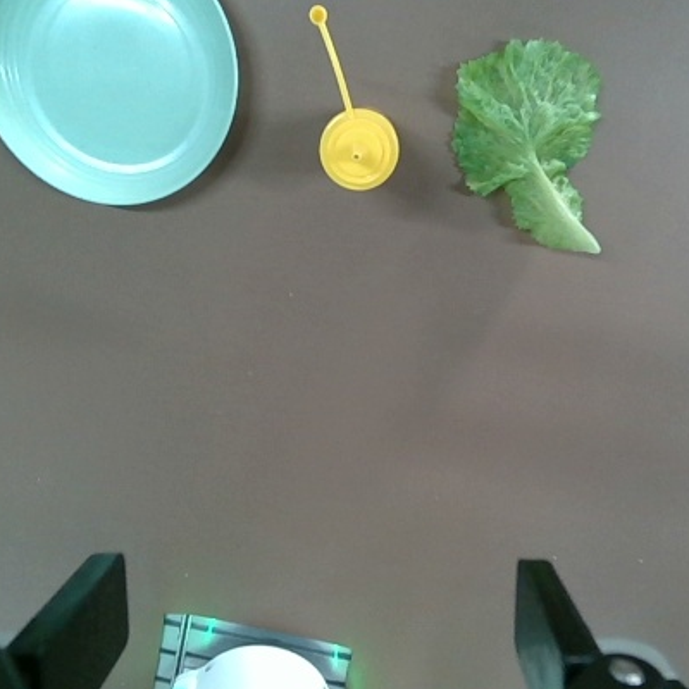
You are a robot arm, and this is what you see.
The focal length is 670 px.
How far ahead of the fingertips, in the direction they point, is the lettuce leaf, in mm? Leave out the unit. Answer: 363
Does the hand have to go higher or lower in its camera image to point at the lettuce leaf? Answer: up
hmm, the lettuce leaf... left of my hand or right? Answer: right
